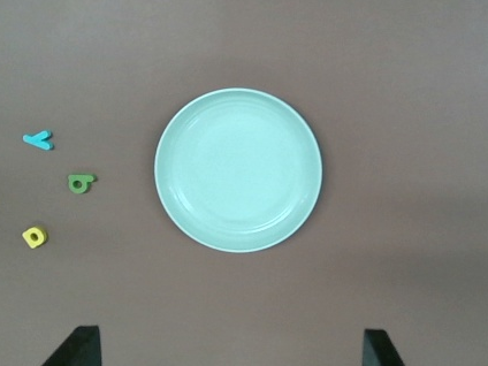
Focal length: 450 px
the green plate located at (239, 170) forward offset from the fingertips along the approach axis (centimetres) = 38.8
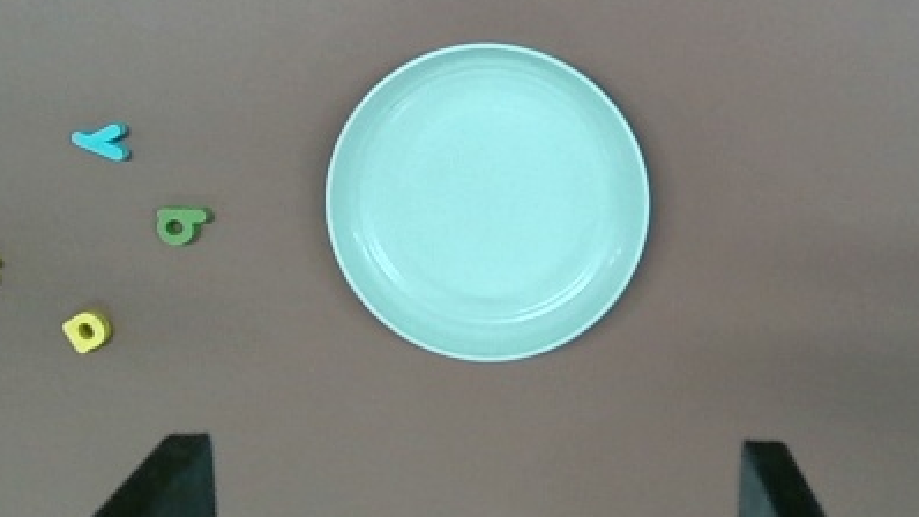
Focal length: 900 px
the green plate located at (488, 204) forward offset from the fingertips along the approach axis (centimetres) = 40.2
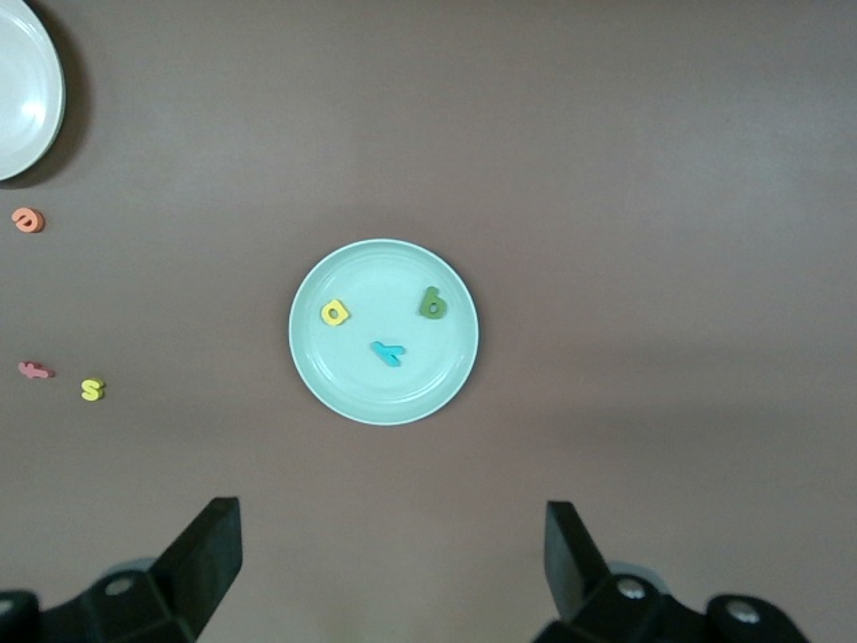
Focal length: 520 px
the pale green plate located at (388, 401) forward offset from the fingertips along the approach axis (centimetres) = 40.2
